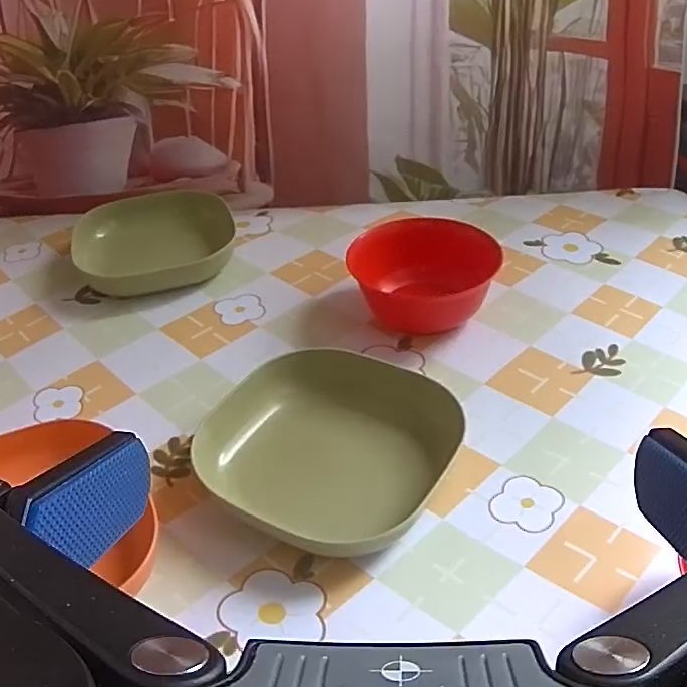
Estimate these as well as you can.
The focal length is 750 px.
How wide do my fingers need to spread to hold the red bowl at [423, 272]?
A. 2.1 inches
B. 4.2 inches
B.
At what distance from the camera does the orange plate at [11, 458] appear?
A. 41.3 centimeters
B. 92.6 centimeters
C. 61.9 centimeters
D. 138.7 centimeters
A.
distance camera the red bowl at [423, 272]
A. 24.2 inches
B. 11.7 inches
A.
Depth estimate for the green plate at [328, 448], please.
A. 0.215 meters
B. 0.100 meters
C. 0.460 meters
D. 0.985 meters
C.
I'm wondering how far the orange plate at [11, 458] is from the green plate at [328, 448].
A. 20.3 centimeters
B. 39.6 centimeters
A.
